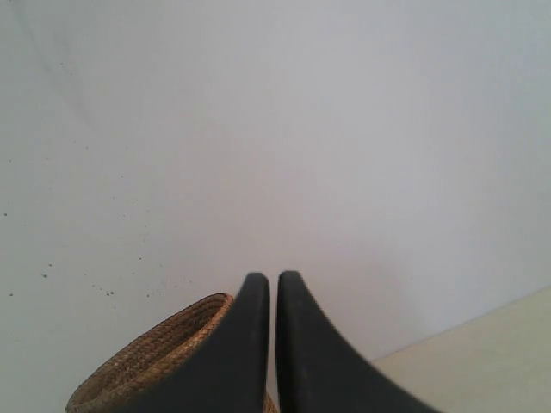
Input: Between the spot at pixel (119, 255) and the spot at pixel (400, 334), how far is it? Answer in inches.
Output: A straight line from the spot at pixel (400, 334) to the spot at pixel (119, 255) would be 17.0 inches long.
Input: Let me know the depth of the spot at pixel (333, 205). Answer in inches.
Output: The spot at pixel (333, 205) is at a depth of 19.6 inches.
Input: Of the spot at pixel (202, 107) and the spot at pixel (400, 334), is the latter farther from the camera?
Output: Yes.
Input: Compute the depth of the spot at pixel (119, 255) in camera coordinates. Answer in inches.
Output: The z-distance from the camera to the spot at pixel (119, 255) is 17.7 inches.
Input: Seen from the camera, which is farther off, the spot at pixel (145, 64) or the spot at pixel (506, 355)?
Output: Comparing the spot at pixel (145, 64) with the spot at pixel (506, 355), the object at greater depth is the spot at pixel (506, 355).
